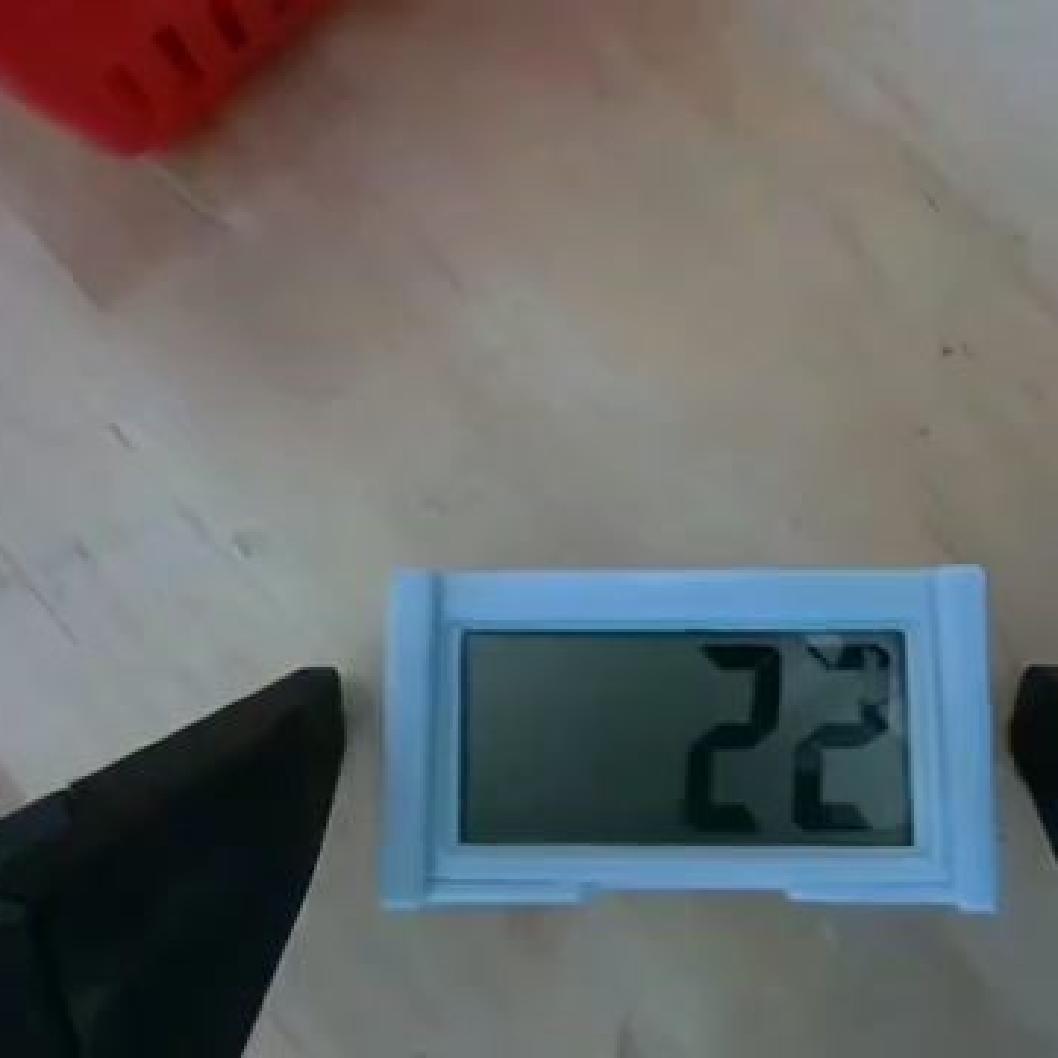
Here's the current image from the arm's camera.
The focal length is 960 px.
Would the red tray @ (124,69) have to move rightward in the picture to reach its centre?
Answer: yes
With the camera held level facing south, which way from centre lies the red tray @ (124,69), west or east?
Answer: east
